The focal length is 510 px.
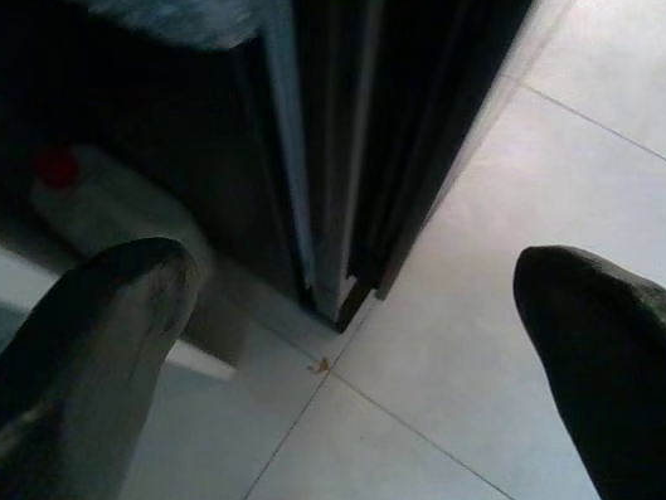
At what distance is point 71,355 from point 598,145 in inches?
36.46

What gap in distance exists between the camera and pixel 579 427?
0.283ft

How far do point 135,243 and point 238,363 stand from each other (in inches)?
27.00

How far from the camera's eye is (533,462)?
2.260ft

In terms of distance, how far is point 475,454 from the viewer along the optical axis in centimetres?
69.2

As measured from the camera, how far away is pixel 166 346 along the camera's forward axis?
9.7 cm

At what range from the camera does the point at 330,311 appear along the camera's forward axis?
0.685 meters

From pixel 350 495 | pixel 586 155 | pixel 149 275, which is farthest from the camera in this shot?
pixel 586 155

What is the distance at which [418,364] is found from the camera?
28.79 inches

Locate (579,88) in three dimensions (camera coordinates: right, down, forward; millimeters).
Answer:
(424, -277, 863)

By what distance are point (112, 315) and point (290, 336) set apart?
0.699 meters

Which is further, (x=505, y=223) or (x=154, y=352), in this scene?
(x=505, y=223)

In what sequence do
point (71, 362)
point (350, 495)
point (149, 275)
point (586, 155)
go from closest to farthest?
point (71, 362)
point (149, 275)
point (350, 495)
point (586, 155)

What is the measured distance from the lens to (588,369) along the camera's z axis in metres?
0.082

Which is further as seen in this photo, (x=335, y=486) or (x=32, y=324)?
(x=335, y=486)

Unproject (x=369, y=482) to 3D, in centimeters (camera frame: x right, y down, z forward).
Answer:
(4.8, 30.4, 68.3)

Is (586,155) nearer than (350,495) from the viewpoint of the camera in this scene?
No

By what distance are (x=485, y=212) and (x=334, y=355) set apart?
1.060ft

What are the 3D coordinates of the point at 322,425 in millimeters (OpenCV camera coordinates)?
(-14, 237, 704)

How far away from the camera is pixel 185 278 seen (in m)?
0.101

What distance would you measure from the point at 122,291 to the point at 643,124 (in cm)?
97.4

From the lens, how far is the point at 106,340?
68 millimetres

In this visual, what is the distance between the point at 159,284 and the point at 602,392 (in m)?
0.073
